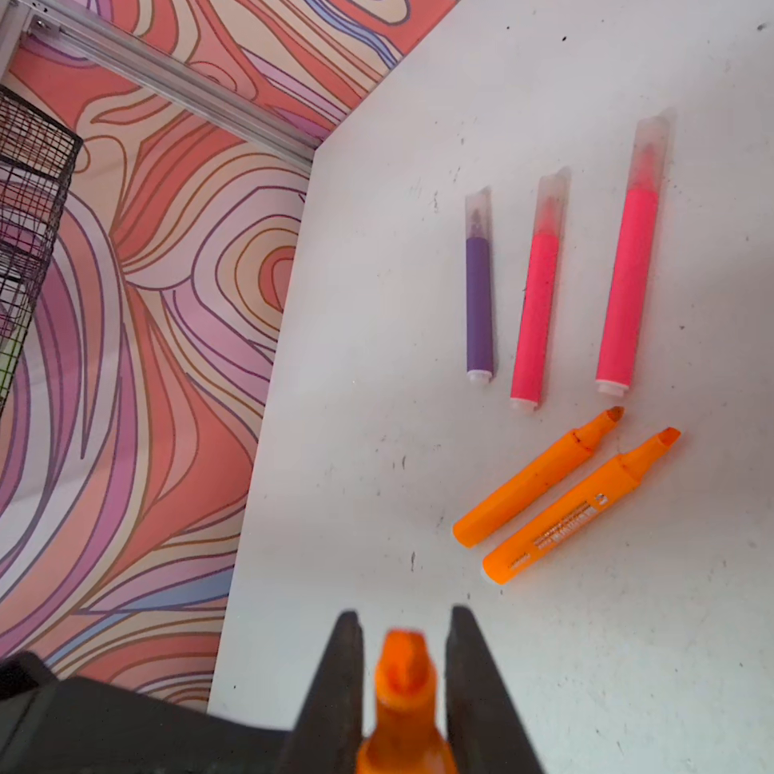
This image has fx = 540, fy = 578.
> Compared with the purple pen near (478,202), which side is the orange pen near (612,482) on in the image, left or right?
right
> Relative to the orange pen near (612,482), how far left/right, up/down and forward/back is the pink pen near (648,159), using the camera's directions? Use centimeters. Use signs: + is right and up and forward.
(+3.3, +14.4, +3.6)
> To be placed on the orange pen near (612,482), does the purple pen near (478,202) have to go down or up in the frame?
down
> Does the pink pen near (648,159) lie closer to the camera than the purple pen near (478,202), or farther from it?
closer
